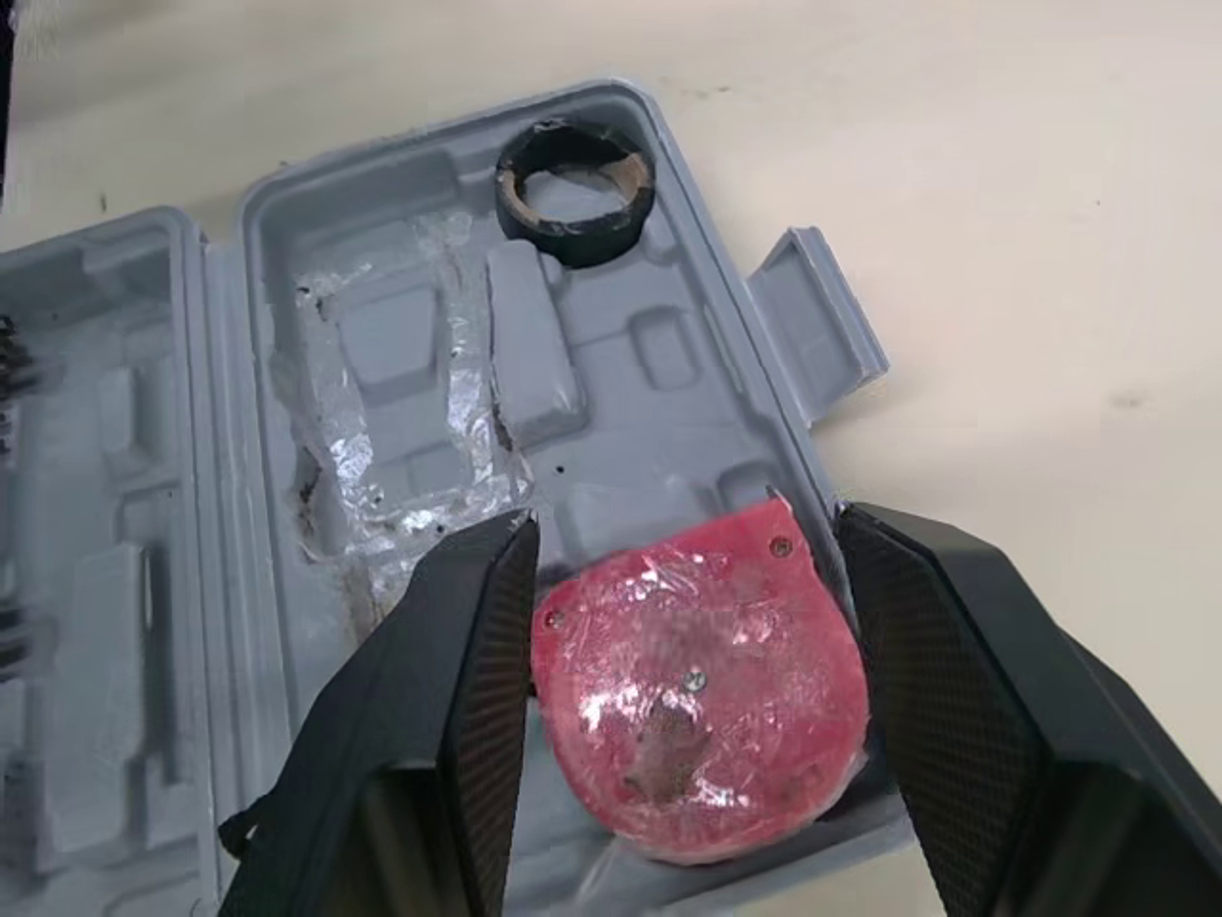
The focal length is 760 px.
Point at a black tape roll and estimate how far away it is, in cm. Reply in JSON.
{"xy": [554, 144], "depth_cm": 20.9}
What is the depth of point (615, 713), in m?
0.141
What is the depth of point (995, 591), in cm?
7.0
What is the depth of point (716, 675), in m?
0.143
